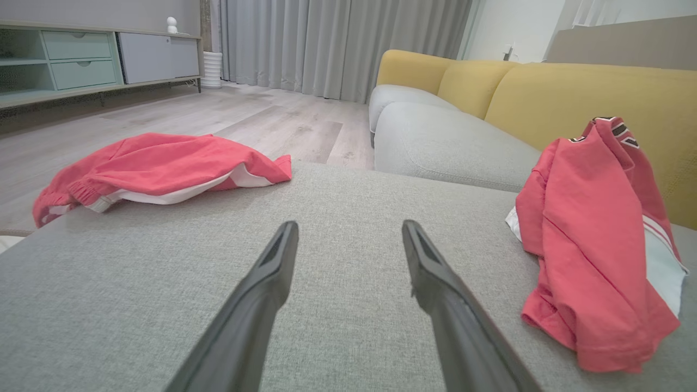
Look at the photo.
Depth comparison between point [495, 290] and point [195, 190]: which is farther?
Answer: It's point [195, 190].
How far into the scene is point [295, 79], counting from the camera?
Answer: Depth: 3539 millimetres.
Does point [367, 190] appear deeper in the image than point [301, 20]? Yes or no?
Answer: no
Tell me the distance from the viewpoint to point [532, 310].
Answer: 202 millimetres, roughly.
